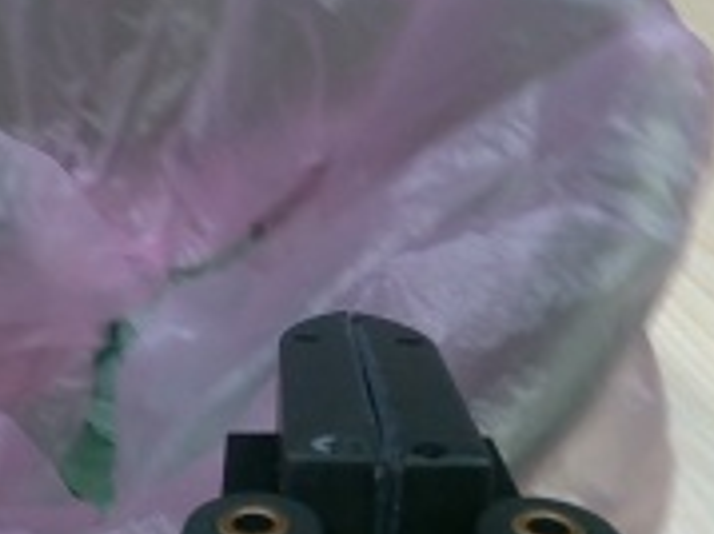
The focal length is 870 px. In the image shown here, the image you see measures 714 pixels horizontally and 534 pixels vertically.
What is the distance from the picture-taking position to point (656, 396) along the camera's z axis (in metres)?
0.345

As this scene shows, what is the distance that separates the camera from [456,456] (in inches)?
3.03

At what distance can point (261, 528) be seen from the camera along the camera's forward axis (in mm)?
70

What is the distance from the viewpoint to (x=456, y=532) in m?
0.077

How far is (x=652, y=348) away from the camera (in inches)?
14.02

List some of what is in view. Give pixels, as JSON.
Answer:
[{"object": "crumpled bag", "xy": [17, 241]}]

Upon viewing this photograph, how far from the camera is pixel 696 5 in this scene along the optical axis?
0.481 m
